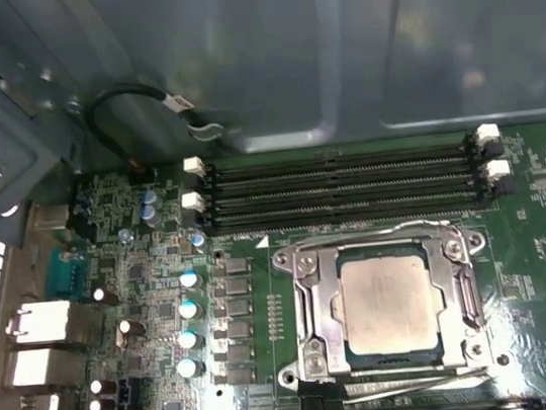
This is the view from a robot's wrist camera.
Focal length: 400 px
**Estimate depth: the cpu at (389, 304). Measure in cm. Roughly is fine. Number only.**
18

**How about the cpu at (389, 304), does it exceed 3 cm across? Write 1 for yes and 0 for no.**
1

